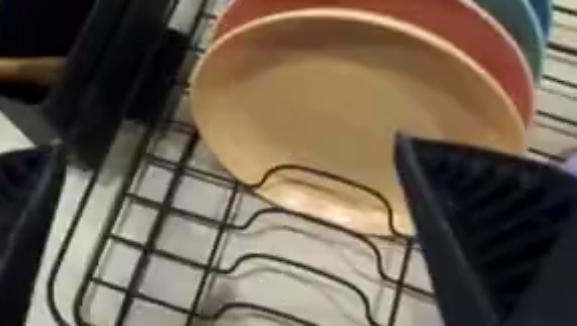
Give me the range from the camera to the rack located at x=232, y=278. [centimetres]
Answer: 45.4 centimeters.
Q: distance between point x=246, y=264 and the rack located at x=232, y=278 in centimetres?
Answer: 1.2 centimeters.
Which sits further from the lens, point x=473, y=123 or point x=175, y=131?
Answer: Point x=175, y=131.
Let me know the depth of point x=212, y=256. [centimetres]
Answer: 45.2 centimeters.
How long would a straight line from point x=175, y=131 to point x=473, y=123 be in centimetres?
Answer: 19.5 centimeters.
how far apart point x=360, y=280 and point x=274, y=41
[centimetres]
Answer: 16.6 centimeters.
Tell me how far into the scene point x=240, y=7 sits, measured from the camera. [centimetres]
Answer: 36.9 centimeters.
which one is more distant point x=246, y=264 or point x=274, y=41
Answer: Point x=246, y=264.
